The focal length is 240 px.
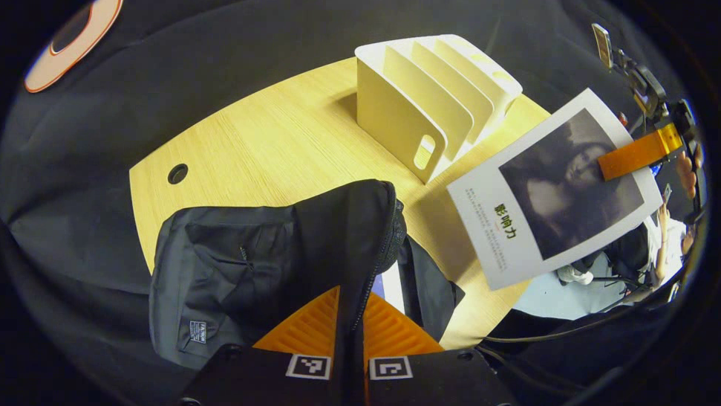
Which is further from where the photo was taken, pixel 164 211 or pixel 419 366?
pixel 164 211

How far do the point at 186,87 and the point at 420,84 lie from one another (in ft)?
1.49

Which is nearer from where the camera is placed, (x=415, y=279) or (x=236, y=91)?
(x=415, y=279)

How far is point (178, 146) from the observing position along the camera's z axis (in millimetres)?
394

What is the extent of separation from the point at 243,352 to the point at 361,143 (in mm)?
422

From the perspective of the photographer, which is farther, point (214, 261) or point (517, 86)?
point (517, 86)

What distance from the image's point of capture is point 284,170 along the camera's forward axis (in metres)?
0.40

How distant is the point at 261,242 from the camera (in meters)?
0.27

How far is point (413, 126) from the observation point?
0.33 meters

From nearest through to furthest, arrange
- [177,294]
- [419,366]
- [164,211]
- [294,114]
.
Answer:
1. [419,366]
2. [177,294]
3. [164,211]
4. [294,114]

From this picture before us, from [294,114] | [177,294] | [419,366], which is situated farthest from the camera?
[294,114]

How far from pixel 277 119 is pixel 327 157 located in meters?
0.15

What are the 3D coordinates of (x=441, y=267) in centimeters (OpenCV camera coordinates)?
(12.9, 11.5, 34.8)

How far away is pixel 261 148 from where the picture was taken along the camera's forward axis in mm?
411

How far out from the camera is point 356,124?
1.493ft

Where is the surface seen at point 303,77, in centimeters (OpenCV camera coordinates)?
(-13.9, -35.3, 50.3)

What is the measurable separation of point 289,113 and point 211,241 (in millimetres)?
335

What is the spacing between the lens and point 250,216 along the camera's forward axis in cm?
28.5

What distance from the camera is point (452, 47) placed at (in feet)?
1.25

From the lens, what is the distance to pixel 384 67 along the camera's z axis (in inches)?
14.10

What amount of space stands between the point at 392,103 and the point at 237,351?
363 millimetres

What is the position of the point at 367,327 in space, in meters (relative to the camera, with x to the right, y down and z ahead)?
(0.004, 0.064, 0.094)

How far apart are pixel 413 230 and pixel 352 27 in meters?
0.57
